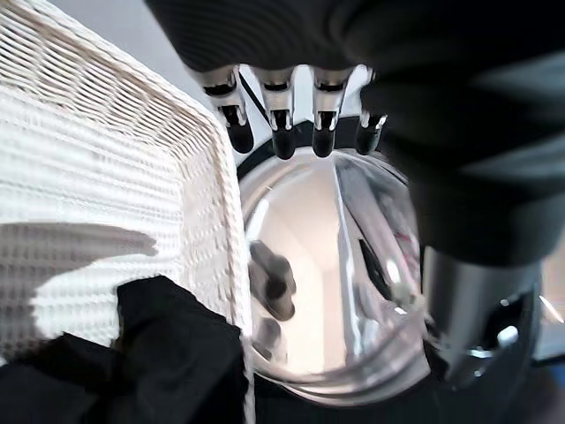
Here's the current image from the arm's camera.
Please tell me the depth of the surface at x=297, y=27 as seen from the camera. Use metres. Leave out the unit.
0.063

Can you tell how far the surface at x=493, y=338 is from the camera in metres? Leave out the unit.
0.073

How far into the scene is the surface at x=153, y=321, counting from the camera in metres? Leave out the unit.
0.200

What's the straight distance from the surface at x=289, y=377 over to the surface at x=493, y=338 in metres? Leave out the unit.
0.265

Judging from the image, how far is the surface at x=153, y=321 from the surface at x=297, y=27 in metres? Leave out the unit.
0.204

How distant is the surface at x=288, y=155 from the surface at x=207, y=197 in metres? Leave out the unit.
0.174

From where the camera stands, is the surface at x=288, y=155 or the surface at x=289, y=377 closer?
surface at x=288, y=155

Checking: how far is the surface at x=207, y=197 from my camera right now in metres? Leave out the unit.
0.310

